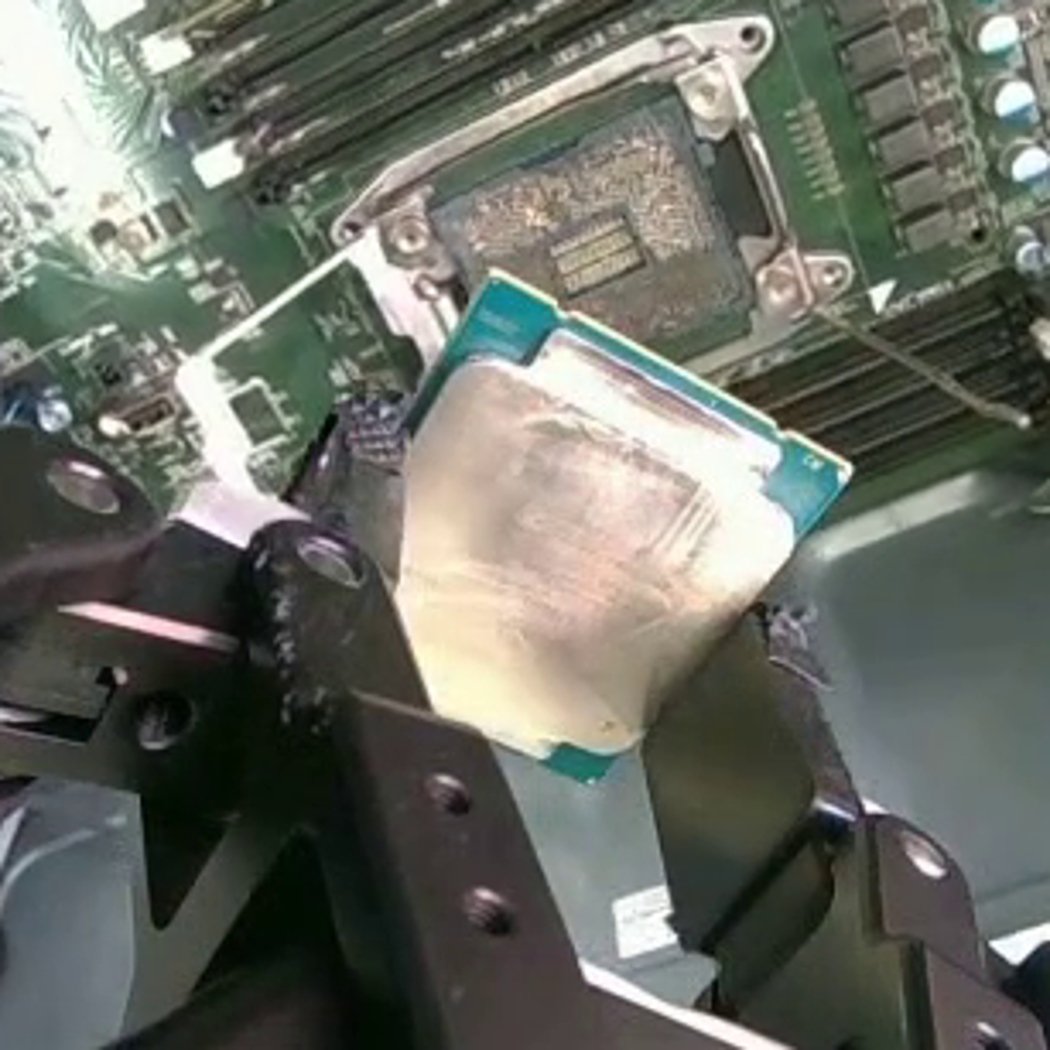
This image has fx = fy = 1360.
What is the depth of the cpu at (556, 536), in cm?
15.4
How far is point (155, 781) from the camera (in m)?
0.11
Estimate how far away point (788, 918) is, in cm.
12.0
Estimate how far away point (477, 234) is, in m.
0.30
